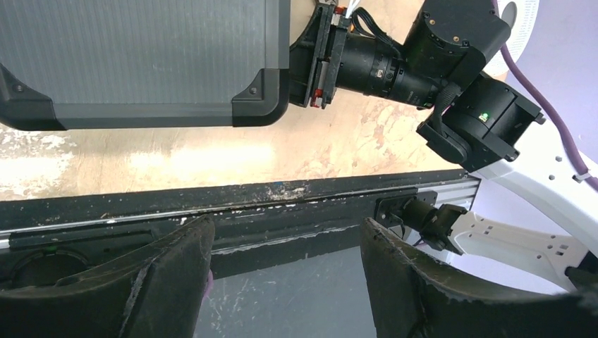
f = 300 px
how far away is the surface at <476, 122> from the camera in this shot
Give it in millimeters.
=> Close to 278 millimeters.
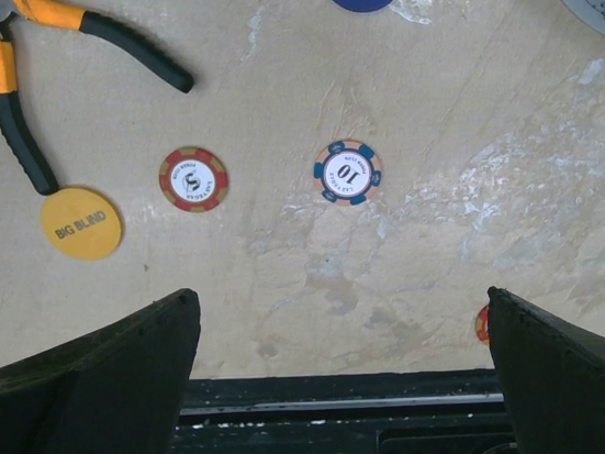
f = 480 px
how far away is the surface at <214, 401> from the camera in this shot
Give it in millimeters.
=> Close to 359 millimeters.
